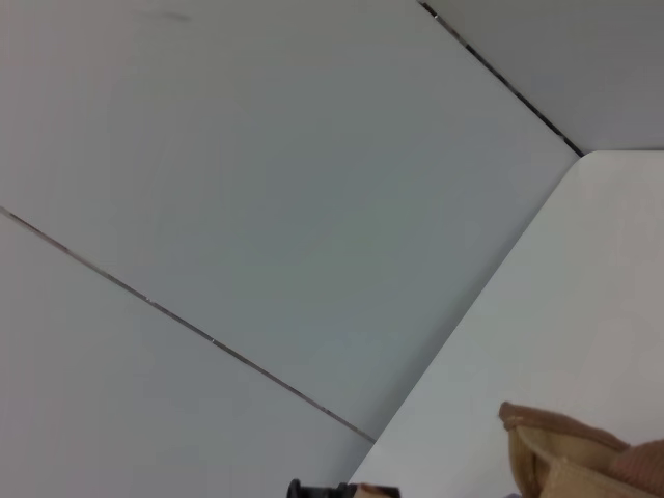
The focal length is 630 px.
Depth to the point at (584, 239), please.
63.7 cm
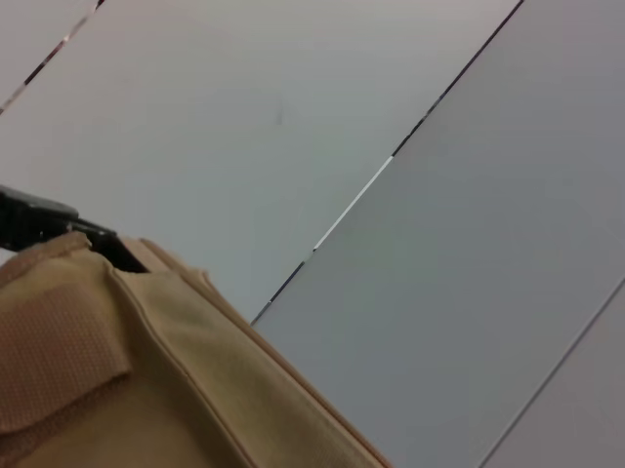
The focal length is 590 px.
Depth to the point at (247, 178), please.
78.9 cm
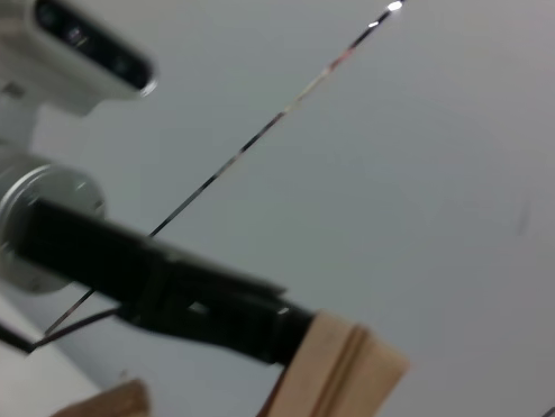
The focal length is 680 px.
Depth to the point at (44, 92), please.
40.6 cm
